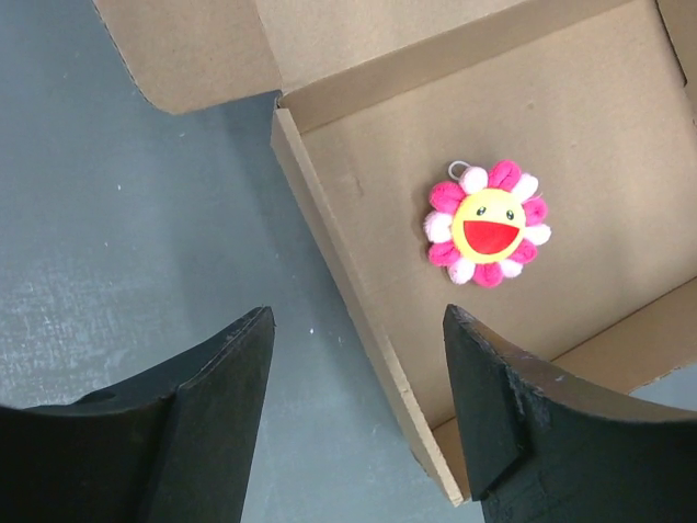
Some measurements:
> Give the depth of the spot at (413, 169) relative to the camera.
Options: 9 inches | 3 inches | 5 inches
9 inches
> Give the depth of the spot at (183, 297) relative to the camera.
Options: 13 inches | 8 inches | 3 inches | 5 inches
8 inches
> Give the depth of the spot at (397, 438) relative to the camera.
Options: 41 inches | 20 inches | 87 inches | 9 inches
9 inches
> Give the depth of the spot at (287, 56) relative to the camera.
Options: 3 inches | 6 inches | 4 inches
6 inches
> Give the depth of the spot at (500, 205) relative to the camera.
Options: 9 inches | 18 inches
9 inches
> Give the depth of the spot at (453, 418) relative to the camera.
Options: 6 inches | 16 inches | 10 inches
10 inches
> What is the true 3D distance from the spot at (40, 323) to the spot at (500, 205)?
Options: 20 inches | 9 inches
9 inches
